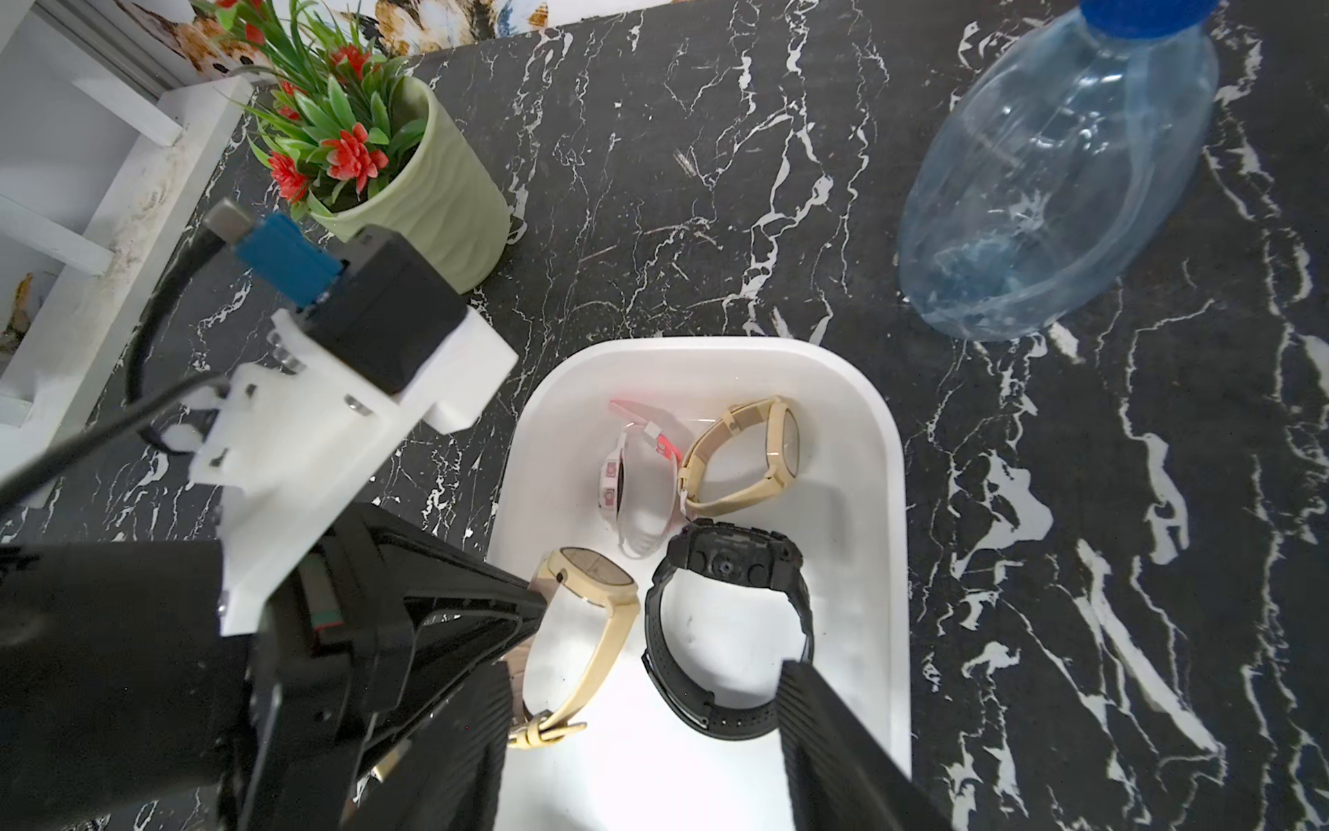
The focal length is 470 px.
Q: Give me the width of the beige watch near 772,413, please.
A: 0.062 m.
